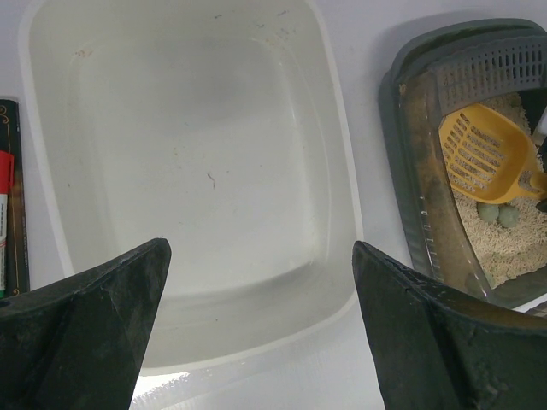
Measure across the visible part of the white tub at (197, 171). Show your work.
True size: about 27.7 cm
Edge pixels: (55, 196), (348, 139)
Size in pixels = sqrt((348 - 55)^2 + (196 - 139)^2) = 298 px
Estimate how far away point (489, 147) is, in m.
0.43
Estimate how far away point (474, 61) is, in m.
0.37
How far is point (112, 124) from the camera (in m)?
0.35
